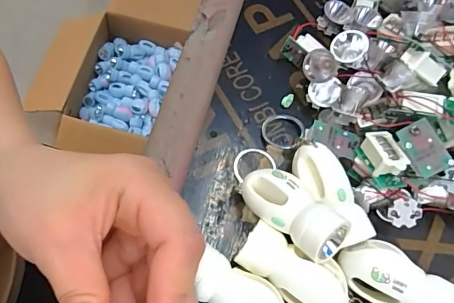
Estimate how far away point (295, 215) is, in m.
0.235
